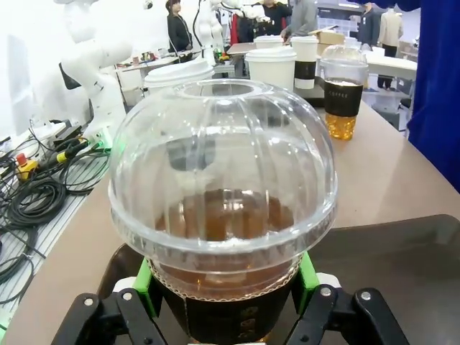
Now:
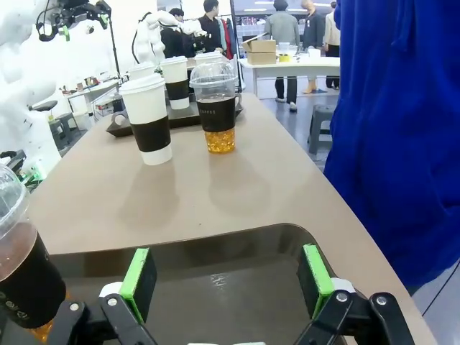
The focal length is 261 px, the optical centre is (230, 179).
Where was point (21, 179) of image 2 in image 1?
[83, 146]
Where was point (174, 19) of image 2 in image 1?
[237, 2]
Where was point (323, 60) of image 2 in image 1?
[388, 60]
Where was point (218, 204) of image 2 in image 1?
[363, 191]
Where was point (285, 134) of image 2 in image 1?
[393, 129]
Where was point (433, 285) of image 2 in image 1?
out of view
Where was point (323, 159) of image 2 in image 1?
hidden
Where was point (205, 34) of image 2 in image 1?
[268, 20]
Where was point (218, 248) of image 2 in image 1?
[393, 234]
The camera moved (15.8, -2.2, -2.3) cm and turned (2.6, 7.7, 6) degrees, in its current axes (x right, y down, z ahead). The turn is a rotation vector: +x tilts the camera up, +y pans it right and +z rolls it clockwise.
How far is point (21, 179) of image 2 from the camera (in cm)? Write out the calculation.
In image 1: (83, 146)
Lens distortion: too large to triangulate
Depth ~ 72.6 cm
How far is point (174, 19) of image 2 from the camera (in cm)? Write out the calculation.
In image 1: (237, 2)
Lens distortion: too large to triangulate
Depth ~ 215.4 cm
